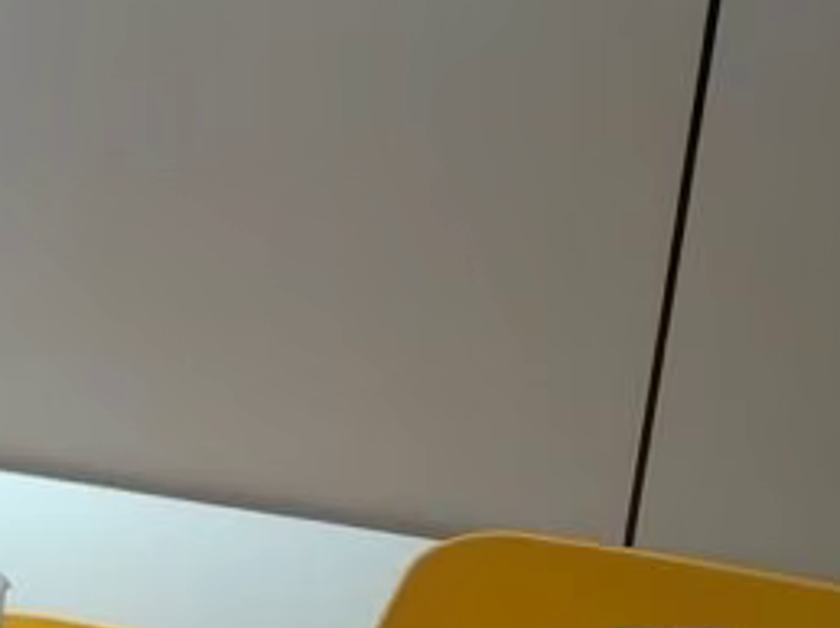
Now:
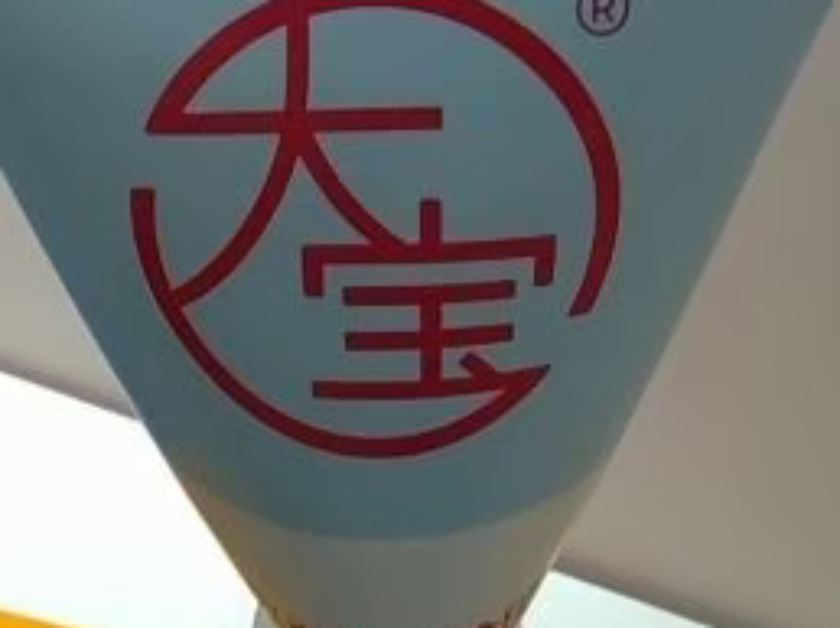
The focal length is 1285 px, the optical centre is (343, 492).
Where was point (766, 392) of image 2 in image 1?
[414, 312]
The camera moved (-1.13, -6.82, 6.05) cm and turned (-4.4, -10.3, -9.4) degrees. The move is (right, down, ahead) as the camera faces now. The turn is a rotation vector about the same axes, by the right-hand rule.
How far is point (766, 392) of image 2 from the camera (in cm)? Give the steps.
Same point in image 1: (414, 312)
Lens distortion: small
Without the rotation = (414, 312) rotated by (4.4, 10.3, 9.4) degrees = (691, 238)
Parallax in y = 238 - 392 = -154 px
Pixels from centre = 238 - 492 = -254 px
Depth = (focal length * move down - pixels from centre * move ahead) / parallax = (1285 * (-6.82) - (-254) * 6.05) / (-154) = (-8763.7 - (-1536.7)) / (-154) = -7227 / (-154) = 46.9 cm
